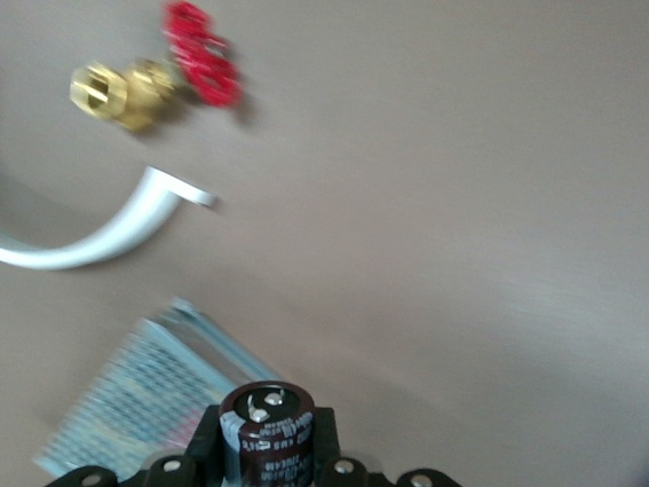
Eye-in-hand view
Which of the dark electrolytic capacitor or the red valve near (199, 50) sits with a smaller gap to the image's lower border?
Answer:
the dark electrolytic capacitor
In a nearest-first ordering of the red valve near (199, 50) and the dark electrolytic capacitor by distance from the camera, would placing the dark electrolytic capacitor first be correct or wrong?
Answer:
correct
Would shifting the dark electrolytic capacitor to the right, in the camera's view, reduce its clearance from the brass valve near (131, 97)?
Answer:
no
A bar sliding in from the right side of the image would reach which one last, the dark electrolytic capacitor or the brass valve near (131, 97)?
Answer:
the brass valve
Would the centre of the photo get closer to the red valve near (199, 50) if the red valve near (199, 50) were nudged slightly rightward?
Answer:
yes
